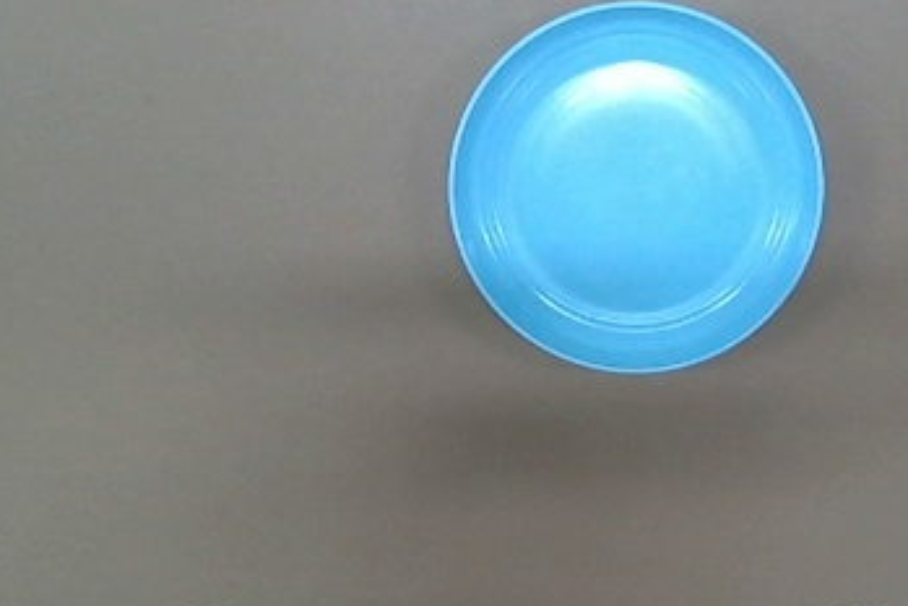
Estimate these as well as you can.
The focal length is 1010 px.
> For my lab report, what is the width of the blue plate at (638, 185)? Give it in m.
0.197m
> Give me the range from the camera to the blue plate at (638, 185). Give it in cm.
55.0cm
